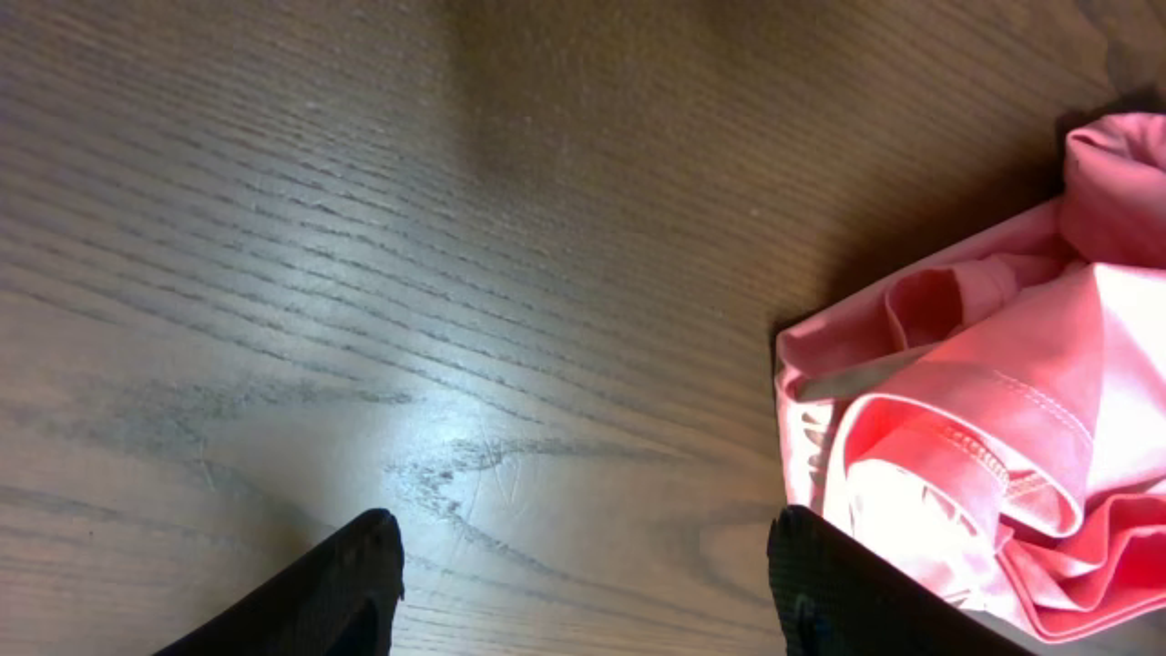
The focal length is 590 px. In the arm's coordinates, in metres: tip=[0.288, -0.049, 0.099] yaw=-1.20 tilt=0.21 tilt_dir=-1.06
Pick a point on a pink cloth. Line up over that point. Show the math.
Pink cloth: at (981, 463)
Where the gripper would land: (516, 293)
Offset right in the picture ≈ 0.112 m
Offset up in the picture ≈ -0.024 m
Picture right, in the arm's axes = (cos(yaw), sin(yaw)) = (cos(-1.20), sin(-1.20)) = (0.362, -0.932)
Picture up, in the arm's axes = (-sin(yaw), cos(yaw)) = (0.932, 0.362)
Move = offset right · picture right + offset up · picture up = 0.112 · (0.362, -0.932) + (-0.024) · (0.932, 0.362) = (0.018, -0.113) m
Target = tip + move = (0.288, -0.049) + (0.018, -0.113) = (0.306, -0.162) m
Length of the move = √(0.018² + (-0.113)²) = 0.114 m
Lined up before the move (within 0.02 m)? 0.114 ≥ 0.02, so no
